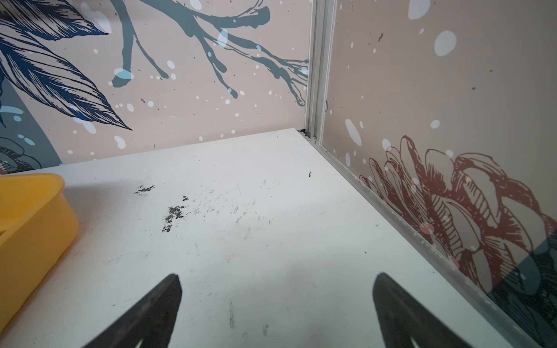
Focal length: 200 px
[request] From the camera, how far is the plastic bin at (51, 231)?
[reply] Approx. 206 millimeters
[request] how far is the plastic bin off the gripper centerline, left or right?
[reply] 240 millimeters to the left
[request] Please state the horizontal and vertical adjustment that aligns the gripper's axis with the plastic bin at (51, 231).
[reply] 240 millimeters to the left; 56 millimeters down
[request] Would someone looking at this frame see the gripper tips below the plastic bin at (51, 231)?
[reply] Yes
